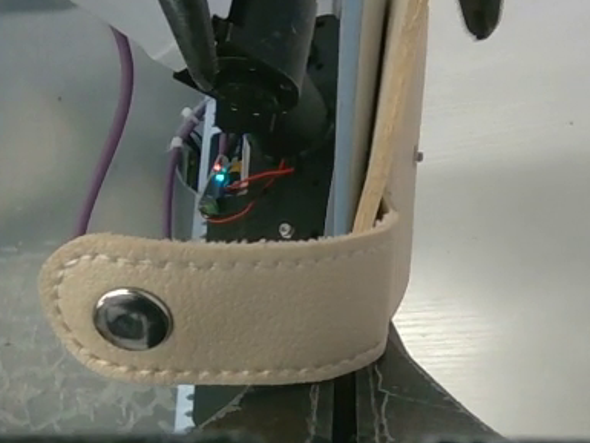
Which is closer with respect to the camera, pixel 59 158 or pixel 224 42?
pixel 224 42

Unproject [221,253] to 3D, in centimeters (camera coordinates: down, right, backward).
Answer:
(0.4, -0.9, -8.5)

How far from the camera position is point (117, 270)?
0.084 m

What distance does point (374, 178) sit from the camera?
0.103m

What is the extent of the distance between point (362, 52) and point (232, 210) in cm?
39.6

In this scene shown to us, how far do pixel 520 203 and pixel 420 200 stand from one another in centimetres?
6.8

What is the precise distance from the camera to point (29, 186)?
1.970 ft

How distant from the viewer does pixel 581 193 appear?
1.361ft

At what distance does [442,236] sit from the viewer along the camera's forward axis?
1.446 ft

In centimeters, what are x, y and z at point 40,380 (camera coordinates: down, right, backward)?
(12.1, -19.1, -51.7)

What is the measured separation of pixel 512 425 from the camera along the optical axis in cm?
37.9

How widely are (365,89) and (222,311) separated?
0.146 ft

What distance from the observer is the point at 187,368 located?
90 mm

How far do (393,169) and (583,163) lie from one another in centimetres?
36.4

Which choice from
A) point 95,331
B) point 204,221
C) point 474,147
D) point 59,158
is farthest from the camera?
point 59,158

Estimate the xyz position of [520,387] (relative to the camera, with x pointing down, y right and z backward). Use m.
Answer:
(0.100, 0.136, -0.385)

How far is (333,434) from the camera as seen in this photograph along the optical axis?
76 mm

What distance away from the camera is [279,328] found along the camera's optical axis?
0.295 ft

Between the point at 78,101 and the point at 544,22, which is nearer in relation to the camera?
the point at 544,22

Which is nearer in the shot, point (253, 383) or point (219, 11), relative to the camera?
point (253, 383)

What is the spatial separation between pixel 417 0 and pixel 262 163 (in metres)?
0.398

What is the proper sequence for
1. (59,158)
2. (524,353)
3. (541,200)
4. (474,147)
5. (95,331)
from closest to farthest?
(95,331), (524,353), (541,200), (474,147), (59,158)

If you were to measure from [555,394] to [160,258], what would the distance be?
35.2cm
